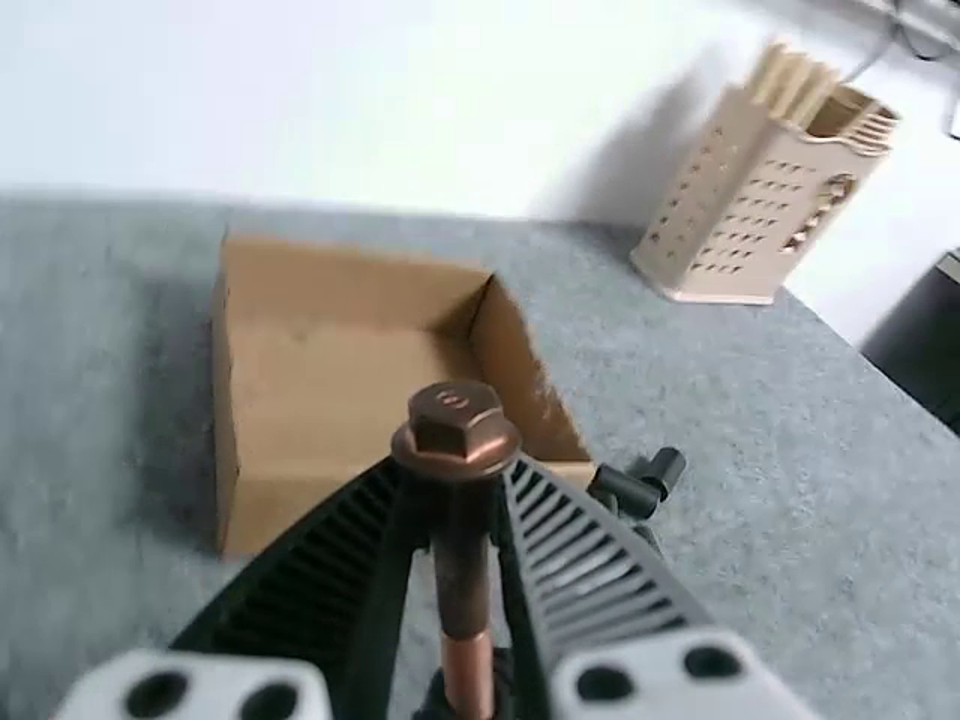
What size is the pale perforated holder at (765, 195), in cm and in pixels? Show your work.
Actual size ≈ 15.2 cm
Edge pixels: (695, 300), (801, 129)
Size in the image = √((801 − 695)² + (300 − 129)²) = 201 px
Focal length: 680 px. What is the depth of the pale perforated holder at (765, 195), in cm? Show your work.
Distance = focal length × actual size ÷ size in the image = 680 × 15.2 ÷ 201 = 51.4 cm
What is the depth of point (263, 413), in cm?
32.2
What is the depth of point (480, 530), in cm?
11.7
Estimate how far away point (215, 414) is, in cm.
31.4
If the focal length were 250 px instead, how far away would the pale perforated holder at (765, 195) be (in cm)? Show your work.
Distance = focal length × actual size ÷ size in the image = 250 × 15.2 ÷ 201 = 18.9 cm
